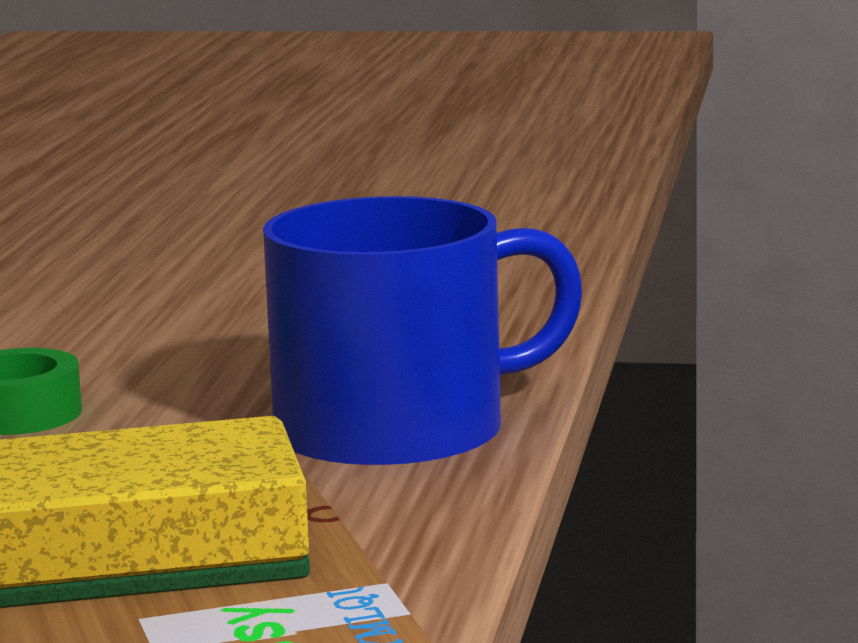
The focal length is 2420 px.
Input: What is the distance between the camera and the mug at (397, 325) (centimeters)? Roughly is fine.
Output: 84
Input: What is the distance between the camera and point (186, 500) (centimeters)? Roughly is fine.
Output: 74
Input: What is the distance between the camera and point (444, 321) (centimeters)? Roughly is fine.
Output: 85
